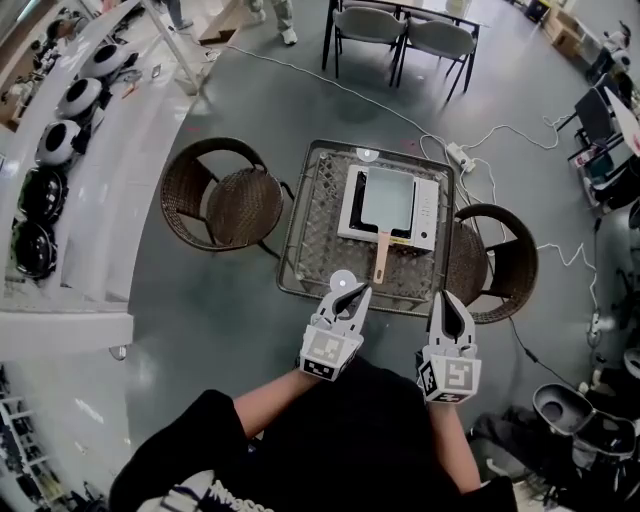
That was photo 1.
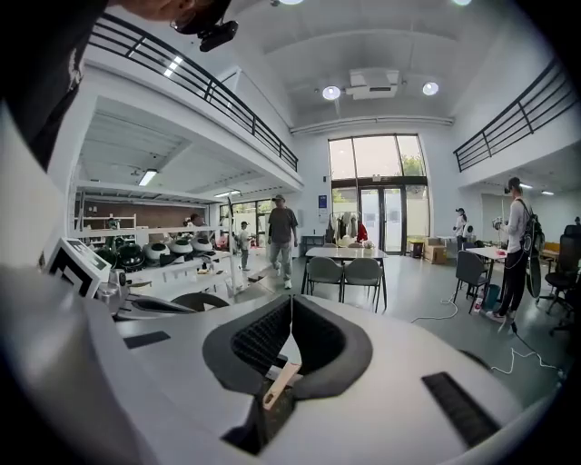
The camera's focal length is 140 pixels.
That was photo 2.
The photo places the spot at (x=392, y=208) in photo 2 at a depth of 4.13 metres.
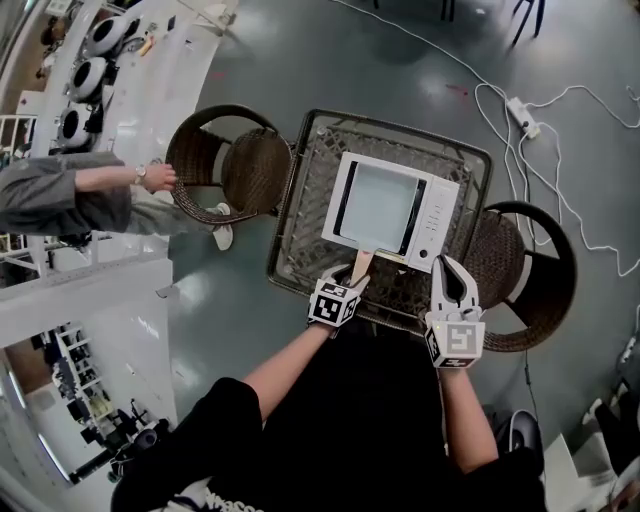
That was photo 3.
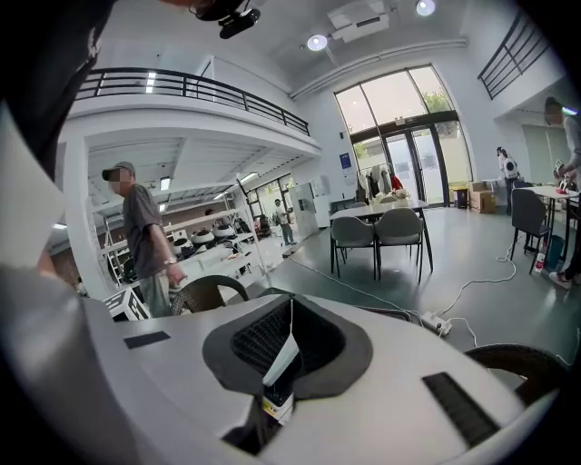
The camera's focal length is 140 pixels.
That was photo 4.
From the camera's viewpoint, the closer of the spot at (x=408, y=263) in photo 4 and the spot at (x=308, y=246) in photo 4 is the spot at (x=408, y=263) in photo 4.
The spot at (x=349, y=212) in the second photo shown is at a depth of 4.40 metres.
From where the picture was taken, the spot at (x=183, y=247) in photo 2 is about 1.49 metres away.
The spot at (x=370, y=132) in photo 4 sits 3.42 metres from the camera.
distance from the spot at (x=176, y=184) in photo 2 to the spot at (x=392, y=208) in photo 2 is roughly 7.47 metres
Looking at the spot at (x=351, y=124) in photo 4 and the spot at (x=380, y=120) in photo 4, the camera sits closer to the spot at (x=380, y=120) in photo 4.
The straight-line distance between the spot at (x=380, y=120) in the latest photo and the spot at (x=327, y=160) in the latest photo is 2.19 metres.
